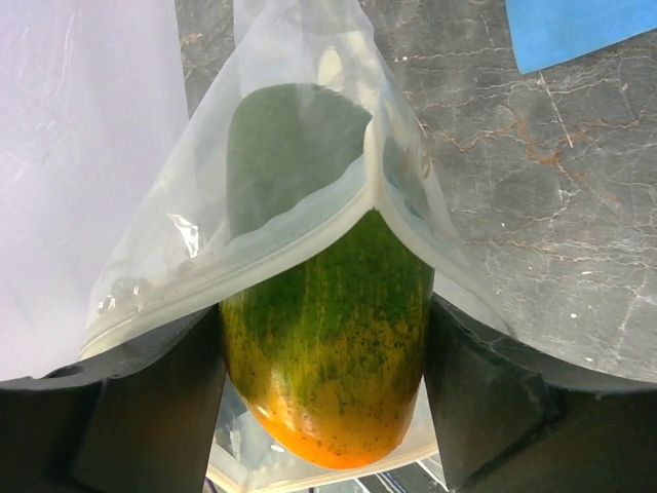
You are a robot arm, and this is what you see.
The actual distance between the spot at (505, 384) and the spot at (421, 14) is close to 23.1 cm.
A straight line from the spot at (250, 122) to the spot at (502, 35) would be 15.6 cm long.
Of the spot at (94, 435) and the spot at (278, 264), the one farther from the camera is the spot at (278, 264).
Along the camera's viewing axis, the spot at (421, 14) is 23.6 cm out.
From where the picture was taken, the spot at (250, 122) is about 12.5 cm away.
In camera coordinates, the spot at (505, 384) has a depth of 7.4 cm.
The distance between the lens and the spot at (502, 35) is 20.5 cm.
The estimated depth of the spot at (564, 423) from the camera is 5.6 cm.
